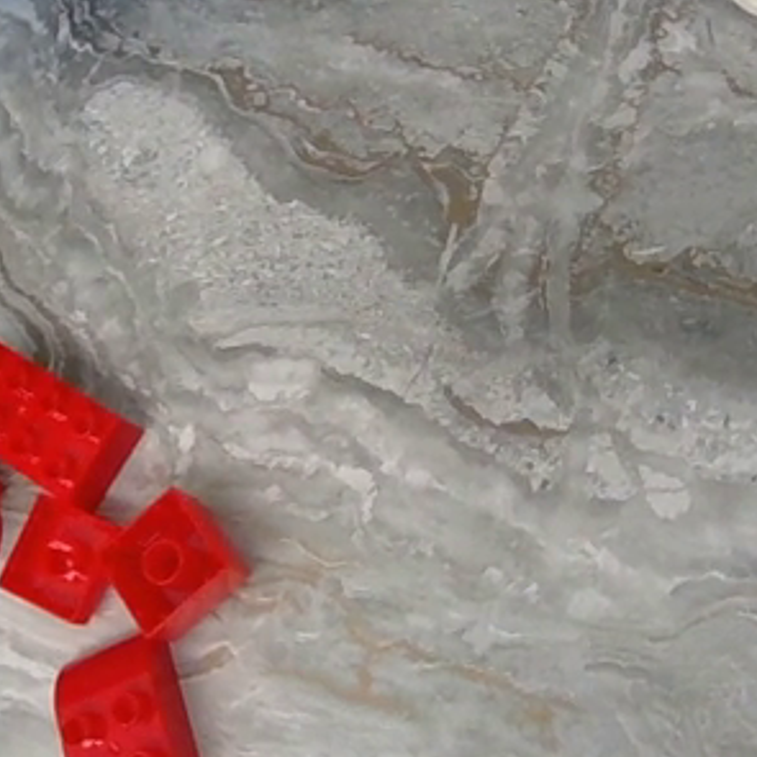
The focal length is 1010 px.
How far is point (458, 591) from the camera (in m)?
0.29
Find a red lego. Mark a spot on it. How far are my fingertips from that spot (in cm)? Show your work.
Where the fingertips would meet: pixel (366, 660), depth: about 9.3 cm
Red lego: pixel (121, 704), depth: about 28.5 cm
Forward = object depth - fingertip depth = 28.5 - 9.3 = 19.2 cm
Right of the fingertips: about -6.8 cm
Down from the fingertips: about 8.6 cm
Distance = sqrt(forward^2 + right^2 + down^2) = sqrt(19.2^2 + (-6.8)^2 + 8.6^2) = 22.1 cm
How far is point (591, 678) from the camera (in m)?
0.27
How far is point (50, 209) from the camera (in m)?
0.38
